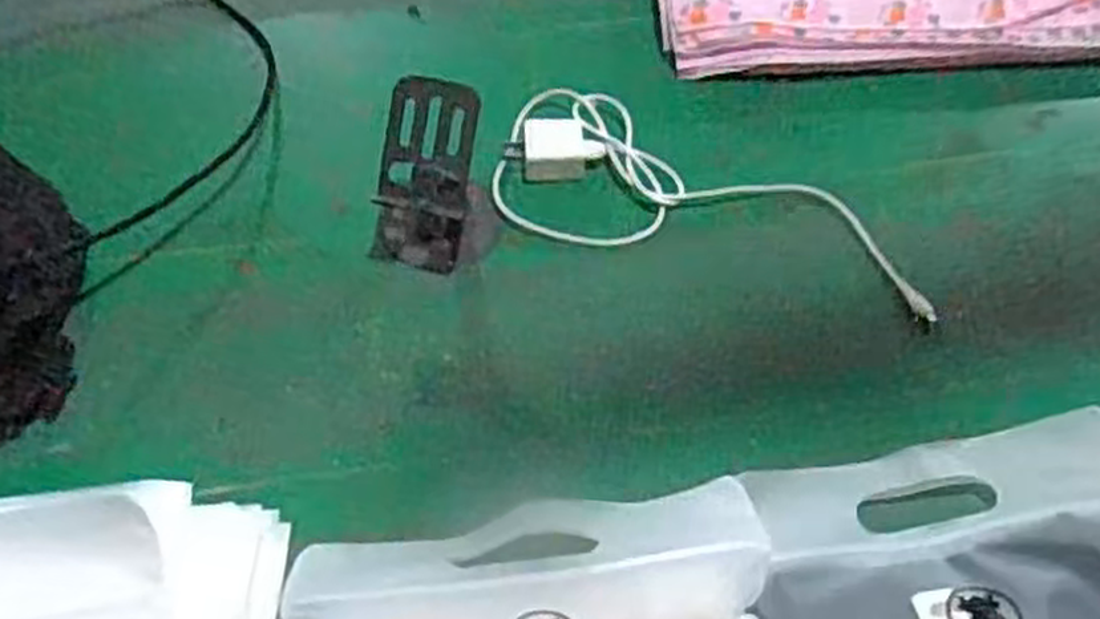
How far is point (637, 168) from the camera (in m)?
0.698
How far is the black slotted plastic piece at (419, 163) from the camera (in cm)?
67.1
